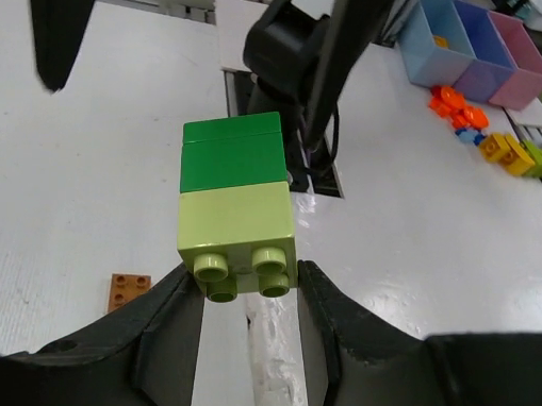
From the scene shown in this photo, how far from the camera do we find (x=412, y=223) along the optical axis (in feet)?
1.636

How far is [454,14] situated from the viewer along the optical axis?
738 mm

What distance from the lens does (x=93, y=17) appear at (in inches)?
21.91

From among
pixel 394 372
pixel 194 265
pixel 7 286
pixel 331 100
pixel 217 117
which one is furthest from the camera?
pixel 217 117

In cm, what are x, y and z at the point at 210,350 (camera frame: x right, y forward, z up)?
(-4.9, 33.3, -12.0)

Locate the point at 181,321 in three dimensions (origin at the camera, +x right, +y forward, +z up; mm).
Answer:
(-24, 109, -32)

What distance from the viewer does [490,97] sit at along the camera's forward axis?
71.7 cm

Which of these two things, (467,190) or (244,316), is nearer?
(244,316)

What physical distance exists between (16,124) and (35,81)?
0.071 metres

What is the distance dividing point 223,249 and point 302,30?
335mm

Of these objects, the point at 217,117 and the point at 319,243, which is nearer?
the point at 319,243

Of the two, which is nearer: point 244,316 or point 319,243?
point 244,316

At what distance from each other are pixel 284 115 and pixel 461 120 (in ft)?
1.147

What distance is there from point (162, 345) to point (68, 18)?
0.115 m

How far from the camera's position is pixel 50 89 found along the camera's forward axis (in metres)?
0.145

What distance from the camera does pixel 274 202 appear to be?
0.383ft

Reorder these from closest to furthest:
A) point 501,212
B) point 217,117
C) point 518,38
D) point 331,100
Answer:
1. point 331,100
2. point 217,117
3. point 501,212
4. point 518,38

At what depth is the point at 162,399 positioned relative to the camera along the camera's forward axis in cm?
8.9

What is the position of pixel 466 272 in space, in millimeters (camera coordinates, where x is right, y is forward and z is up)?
(225, 476, -80)

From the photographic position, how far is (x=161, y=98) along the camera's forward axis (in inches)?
19.63

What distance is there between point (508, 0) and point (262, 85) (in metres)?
1.052

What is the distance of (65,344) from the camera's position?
0.074 meters

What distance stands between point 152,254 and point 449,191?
399mm
